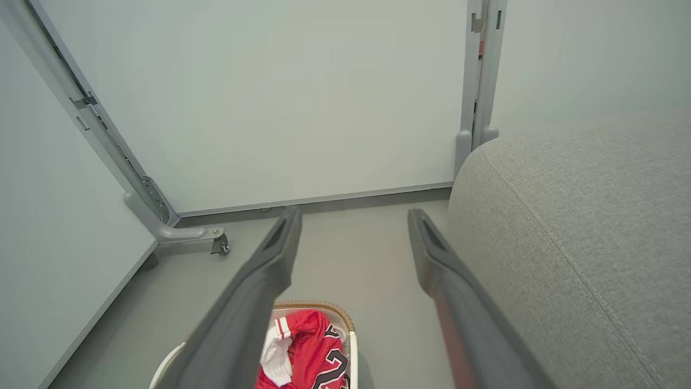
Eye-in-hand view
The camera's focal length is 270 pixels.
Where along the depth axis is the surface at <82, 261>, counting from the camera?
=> 61.6 centimetres
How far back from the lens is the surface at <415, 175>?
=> 81.8 centimetres
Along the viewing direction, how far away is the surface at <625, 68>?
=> 59.7 centimetres
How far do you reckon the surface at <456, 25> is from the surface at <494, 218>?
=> 48.5 centimetres
